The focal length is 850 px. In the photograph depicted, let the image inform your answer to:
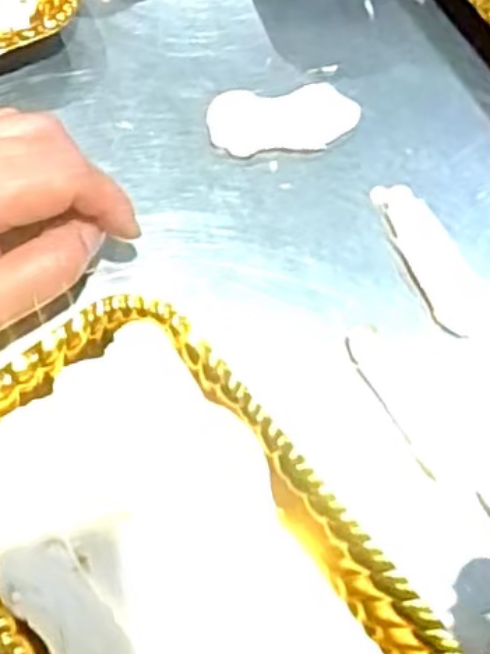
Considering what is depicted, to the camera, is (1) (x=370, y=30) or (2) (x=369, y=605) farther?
(1) (x=370, y=30)

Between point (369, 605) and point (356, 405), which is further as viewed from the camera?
point (356, 405)

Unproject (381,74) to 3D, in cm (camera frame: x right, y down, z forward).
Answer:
(6.7, -12.4, 41.4)

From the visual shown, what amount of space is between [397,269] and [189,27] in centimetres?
15.3

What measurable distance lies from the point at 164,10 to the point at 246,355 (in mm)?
178

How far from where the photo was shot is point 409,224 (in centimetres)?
38.3

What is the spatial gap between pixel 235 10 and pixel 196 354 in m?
0.183

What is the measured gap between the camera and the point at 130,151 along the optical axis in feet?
1.232

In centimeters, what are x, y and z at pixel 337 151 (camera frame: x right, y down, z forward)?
(4.2, -8.2, 39.2)

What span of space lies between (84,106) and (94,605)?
0.211m

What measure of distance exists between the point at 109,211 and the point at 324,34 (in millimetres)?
173

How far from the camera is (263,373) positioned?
0.354m

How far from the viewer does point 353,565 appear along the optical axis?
1.063ft

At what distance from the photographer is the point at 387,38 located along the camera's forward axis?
424 mm

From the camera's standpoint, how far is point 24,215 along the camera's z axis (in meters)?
0.291

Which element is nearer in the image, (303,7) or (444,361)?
(444,361)

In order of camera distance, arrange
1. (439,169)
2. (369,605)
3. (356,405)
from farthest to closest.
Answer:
(439,169) → (356,405) → (369,605)

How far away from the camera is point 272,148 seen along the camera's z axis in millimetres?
387

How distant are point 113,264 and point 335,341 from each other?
0.098 meters

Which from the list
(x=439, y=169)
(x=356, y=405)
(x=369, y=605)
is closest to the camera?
(x=369, y=605)

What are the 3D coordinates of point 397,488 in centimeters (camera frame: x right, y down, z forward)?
(5.7, 6.0, 35.0)

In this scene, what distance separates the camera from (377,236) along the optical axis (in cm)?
38.0

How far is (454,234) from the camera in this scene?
388 mm
